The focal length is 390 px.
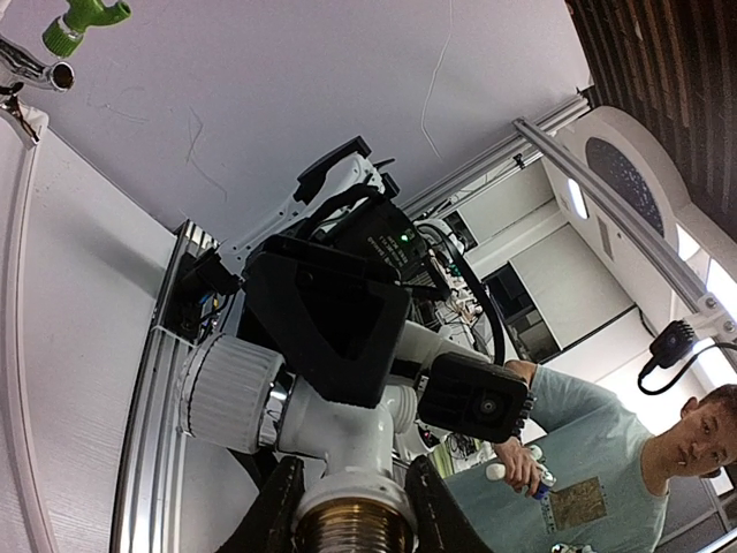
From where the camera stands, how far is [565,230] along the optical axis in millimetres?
5312

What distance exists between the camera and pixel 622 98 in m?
2.252

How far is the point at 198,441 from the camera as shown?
56.3 cm

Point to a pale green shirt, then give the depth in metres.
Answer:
[599,461], 0.688 metres

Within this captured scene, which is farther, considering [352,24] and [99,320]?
[352,24]

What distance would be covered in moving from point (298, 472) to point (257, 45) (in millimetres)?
704

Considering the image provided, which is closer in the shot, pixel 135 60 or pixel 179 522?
pixel 179 522

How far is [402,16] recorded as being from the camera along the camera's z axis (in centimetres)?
60.1

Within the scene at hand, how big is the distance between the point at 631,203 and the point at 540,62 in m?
2.694

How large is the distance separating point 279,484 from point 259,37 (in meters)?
0.708

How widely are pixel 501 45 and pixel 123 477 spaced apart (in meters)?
0.967

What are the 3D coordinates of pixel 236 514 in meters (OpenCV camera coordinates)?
(-0.198, 0.398, 0.536)

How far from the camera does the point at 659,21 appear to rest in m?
1.418

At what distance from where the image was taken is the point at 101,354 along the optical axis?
1.643 ft

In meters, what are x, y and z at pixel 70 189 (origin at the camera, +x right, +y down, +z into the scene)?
(-0.532, -0.149, 0.585)

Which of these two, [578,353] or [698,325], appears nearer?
[698,325]

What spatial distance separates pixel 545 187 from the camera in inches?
204.57

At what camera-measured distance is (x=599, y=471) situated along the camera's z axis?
672mm
